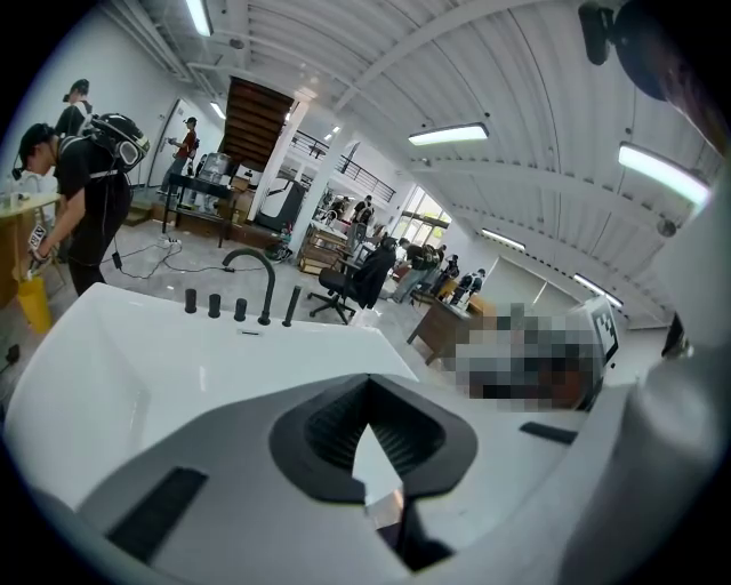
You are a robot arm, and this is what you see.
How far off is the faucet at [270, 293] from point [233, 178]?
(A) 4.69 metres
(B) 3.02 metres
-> B
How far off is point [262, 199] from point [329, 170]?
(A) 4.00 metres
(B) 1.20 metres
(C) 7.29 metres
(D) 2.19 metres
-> B
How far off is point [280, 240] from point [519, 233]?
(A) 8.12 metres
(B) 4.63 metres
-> B
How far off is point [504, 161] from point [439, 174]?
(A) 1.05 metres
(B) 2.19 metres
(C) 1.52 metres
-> C
